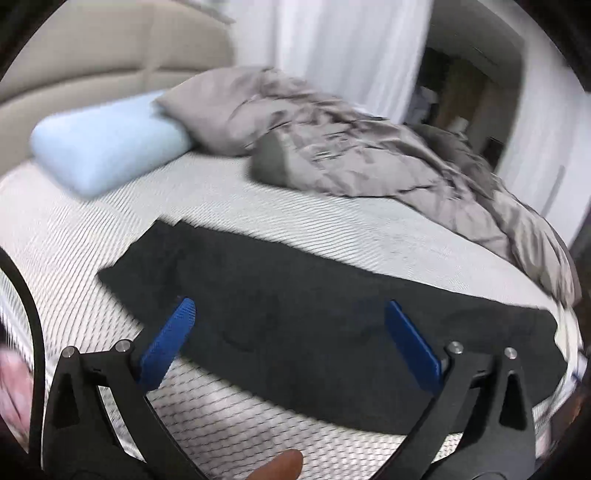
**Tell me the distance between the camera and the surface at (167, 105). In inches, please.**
20 in.

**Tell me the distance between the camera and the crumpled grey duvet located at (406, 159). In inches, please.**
26 in.

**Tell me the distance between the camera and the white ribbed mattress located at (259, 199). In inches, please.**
19 in.

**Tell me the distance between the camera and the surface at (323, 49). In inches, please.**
49 in.

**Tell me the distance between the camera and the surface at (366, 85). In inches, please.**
54 in.

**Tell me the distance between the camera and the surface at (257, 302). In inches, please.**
10 in.

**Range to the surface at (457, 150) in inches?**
26 in.

